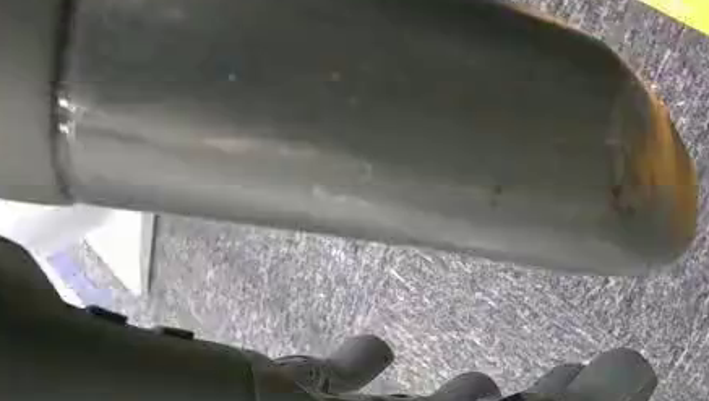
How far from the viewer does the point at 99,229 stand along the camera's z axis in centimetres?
134.0

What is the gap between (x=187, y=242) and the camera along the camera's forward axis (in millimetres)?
1149

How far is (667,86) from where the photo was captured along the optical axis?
539mm

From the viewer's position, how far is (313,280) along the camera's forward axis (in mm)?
941

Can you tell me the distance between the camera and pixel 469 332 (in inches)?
29.90

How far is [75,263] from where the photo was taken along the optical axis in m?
1.48

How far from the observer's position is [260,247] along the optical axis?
3.323 ft

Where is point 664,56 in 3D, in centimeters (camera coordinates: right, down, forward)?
(24.7, -11.6, 53.5)

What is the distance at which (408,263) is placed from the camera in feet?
2.65

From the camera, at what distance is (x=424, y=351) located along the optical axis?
818 mm
